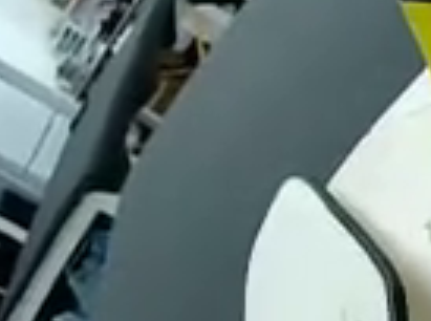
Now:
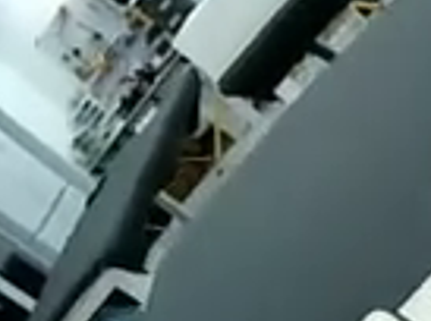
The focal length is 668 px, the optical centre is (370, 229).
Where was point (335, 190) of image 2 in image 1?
[278, 82]
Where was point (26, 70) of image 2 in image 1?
[3, 6]
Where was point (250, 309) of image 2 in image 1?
[199, 218]
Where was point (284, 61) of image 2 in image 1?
out of view
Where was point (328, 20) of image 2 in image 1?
out of view
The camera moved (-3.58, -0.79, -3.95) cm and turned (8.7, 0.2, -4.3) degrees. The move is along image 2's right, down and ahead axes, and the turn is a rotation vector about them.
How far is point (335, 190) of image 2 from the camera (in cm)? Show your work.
In image 1: (278, 82)
Lens distortion: small
With the camera's turn undone = (278, 82) rotated by (-8.7, -0.2, 4.3) degrees = (285, 179)
Disparity in x = 285 - 335 = -50 px
Pixels from centre = 285 - 370 = -85 px
Depth = (focal length * move right - pixels from centre * move ahead) / disparity = (668 * (-3.58) - (-85) * (-3.95)) / (-50) = (-2391.44 - 335.75) / (-50) = -2727.19 / (-50) = 54.5 cm
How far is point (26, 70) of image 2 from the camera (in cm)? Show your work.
In image 1: (3, 6)
Lens distortion: too large to triangulate
Estimated depth: about 517.9 cm
